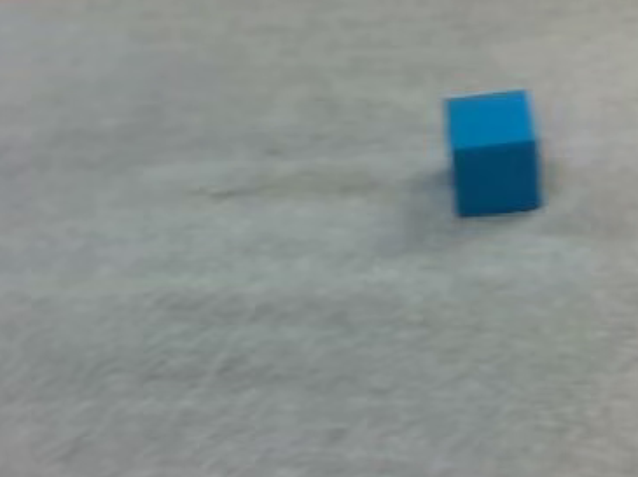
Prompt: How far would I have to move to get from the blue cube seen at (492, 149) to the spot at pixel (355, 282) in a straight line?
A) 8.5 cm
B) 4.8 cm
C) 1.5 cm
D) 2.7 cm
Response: A

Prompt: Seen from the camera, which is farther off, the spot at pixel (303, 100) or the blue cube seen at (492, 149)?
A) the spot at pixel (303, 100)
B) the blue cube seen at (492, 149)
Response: A

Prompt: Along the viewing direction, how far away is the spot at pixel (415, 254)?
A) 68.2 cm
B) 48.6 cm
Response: B

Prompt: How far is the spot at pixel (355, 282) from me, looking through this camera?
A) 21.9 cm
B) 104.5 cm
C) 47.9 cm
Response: C

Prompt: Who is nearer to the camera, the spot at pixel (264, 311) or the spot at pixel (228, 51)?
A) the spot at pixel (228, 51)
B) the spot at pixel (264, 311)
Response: B

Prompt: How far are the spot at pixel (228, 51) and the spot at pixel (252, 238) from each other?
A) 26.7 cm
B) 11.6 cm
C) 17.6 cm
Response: C

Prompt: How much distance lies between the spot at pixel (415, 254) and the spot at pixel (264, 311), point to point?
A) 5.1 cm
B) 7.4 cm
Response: B

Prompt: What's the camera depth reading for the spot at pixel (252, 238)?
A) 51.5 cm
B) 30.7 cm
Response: A

